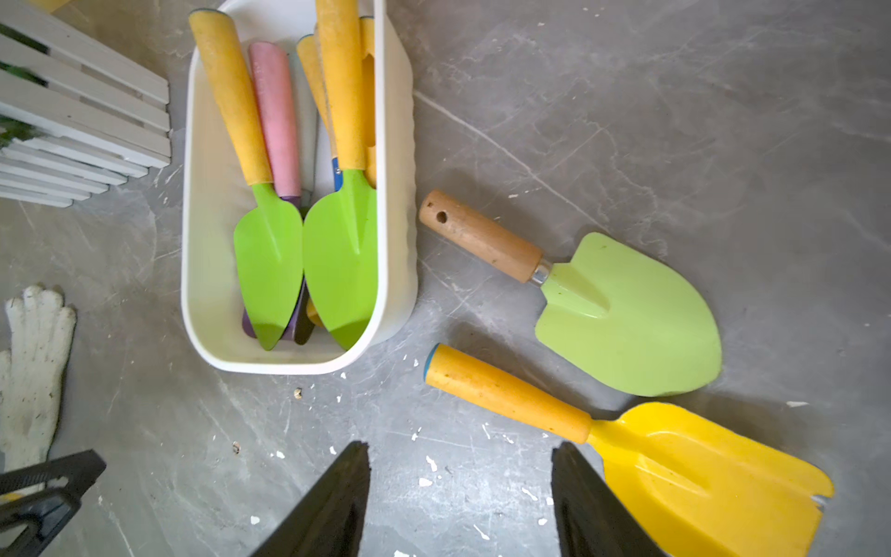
What depth would a depth sensor at the camera report for the white glossy rounded storage box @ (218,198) (millimetres)? Roughly is fine.
Answer:
approximately 241 mm
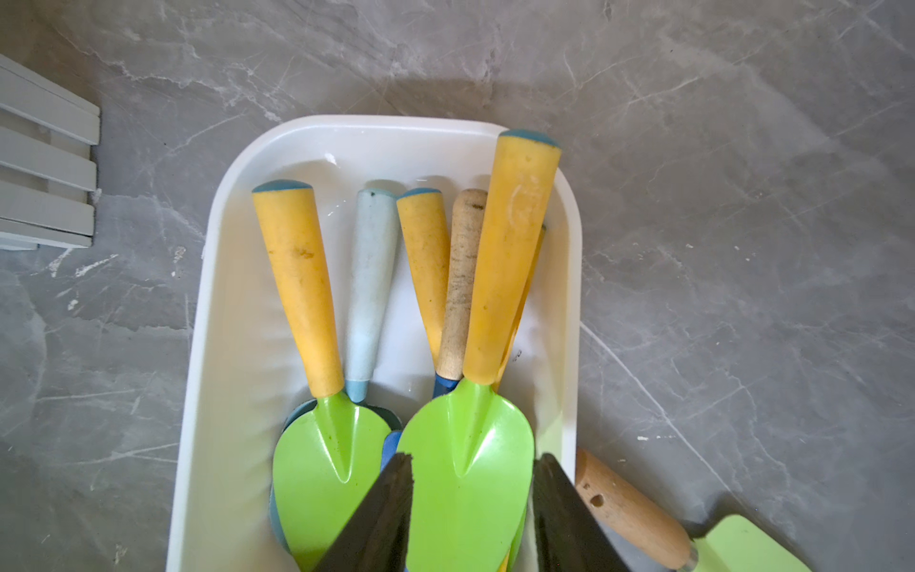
What depth would a depth sensor at the camera report for the white glossy storage box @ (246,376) (millimetres)? Roughly is fine.
Answer:
approximately 162 mm
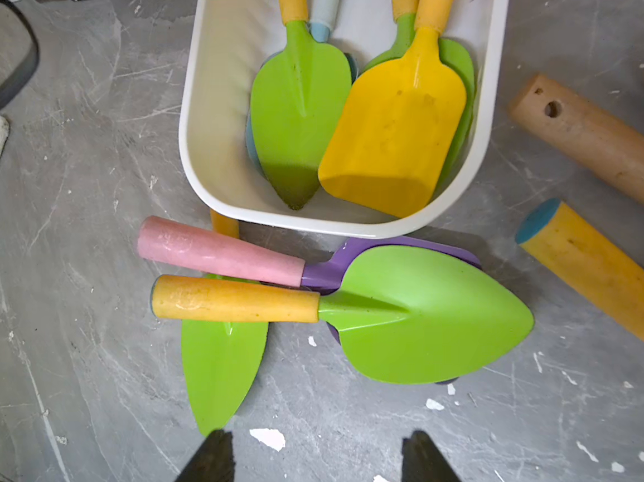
What depth would a depth sensor at the camera report for the yellow shovel handle @ (435,8) (millimetres)? Roughly is fine.
Answer:
approximately 208 mm
